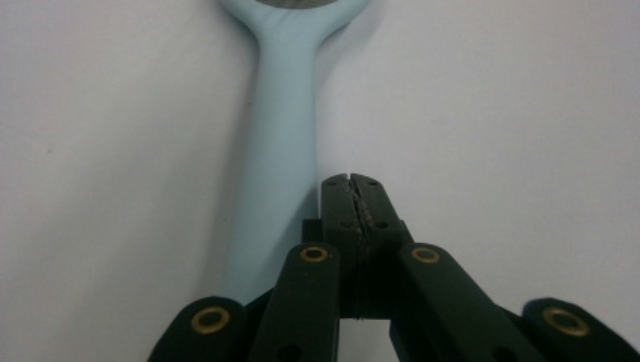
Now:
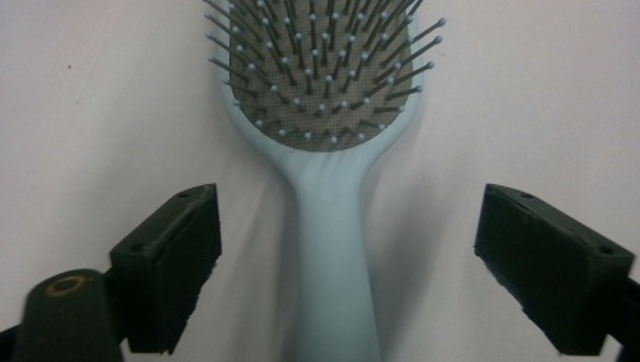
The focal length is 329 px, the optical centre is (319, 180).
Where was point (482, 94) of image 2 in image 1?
[425, 18]
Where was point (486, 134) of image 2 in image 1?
[424, 49]
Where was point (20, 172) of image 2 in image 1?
out of view
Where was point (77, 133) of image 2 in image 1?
out of view
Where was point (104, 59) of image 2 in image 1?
out of view
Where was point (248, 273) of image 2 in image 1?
[188, 120]
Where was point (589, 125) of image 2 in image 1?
[512, 58]
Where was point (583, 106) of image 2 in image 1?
[509, 43]
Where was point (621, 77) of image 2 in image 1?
[542, 28]
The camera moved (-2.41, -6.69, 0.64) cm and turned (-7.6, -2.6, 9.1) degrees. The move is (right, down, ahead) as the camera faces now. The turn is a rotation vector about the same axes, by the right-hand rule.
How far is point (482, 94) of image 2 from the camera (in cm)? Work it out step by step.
Same point in image 1: (425, 18)
Lens distortion: small
Without the rotation = (425, 18) rotated by (7.6, 2.6, -9.1) degrees = (418, -61)
Shift in y = -61 - 94 = -155 px
Pixels from centre = -61 - 180 = -241 px
Depth = (focal length * move down - pixels from centre * move ahead) / shift = (329 * (-6.69) - (-241) * 0.64) / (-155) = (-2201.01 - (-154.24)) / (-155) = -2046.77 / (-155) = 13.2 cm
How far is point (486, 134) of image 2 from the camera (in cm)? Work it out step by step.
Same point in image 1: (424, 49)
Lens distortion: small
Without the rotation = (424, 49) rotated by (7.6, 2.6, -9.1) degrees = (421, -25)
Shift in y = -25 - 134 = -159 px
Pixels from centre = -25 - 180 = -205 px
Depth = (focal length * move down - pixels from centre * move ahead) / shift = (329 * (-6.69) - (-205) * 0.64) / (-159) = (-2201.01 - (-131.2)) / (-159) = -2069.81 / (-159) = 13.0 cm
